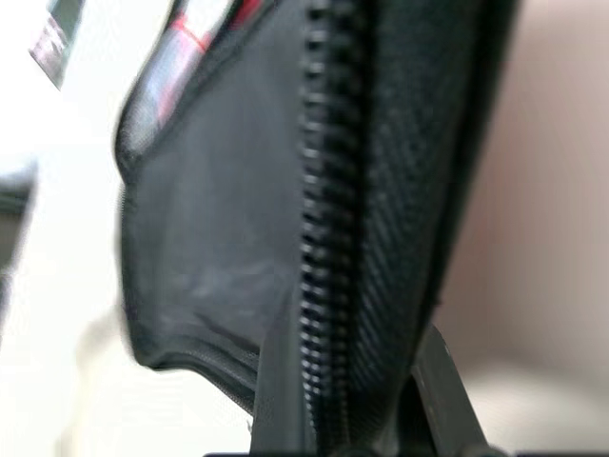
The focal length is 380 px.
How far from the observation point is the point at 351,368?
6.6 cm

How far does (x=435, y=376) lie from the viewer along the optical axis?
7.3 cm

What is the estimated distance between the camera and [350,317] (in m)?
0.065

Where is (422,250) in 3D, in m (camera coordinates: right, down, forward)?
(0.021, 0.004, 0.063)

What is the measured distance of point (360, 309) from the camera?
64 mm

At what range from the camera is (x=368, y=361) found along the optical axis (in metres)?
0.066

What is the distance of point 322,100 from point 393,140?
0.039 ft

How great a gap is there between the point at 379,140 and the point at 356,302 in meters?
0.027

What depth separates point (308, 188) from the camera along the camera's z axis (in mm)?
60

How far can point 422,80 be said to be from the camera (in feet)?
0.166

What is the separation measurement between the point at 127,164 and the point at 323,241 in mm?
256

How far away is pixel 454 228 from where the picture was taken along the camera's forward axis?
67mm

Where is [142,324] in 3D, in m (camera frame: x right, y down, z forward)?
(-0.093, 0.057, 0.220)

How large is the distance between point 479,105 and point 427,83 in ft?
0.035

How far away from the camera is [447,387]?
0.233 feet

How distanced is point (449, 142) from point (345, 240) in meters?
0.022

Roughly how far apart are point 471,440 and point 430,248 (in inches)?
1.28

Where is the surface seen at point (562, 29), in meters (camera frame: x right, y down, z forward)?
(0.083, -0.063, 0.118)
